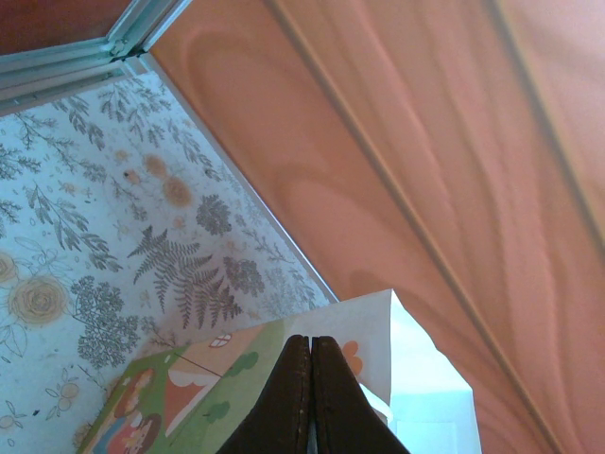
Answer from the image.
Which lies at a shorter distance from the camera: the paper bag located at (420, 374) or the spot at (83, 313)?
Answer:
the paper bag located at (420, 374)
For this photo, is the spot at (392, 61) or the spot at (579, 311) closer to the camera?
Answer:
the spot at (392, 61)
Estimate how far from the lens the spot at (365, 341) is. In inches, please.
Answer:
7.3 inches
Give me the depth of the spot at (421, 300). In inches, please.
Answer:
24.9 inches
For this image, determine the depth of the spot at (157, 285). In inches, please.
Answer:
15.3 inches
